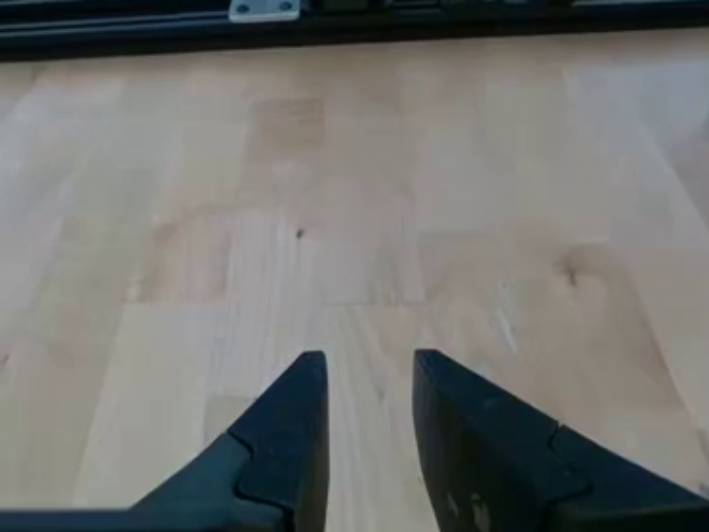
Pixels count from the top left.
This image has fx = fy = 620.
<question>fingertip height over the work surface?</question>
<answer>12.8 centimetres</answer>
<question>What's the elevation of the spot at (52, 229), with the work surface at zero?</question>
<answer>0.0 centimetres</answer>
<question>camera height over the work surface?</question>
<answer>22.2 centimetres</answer>
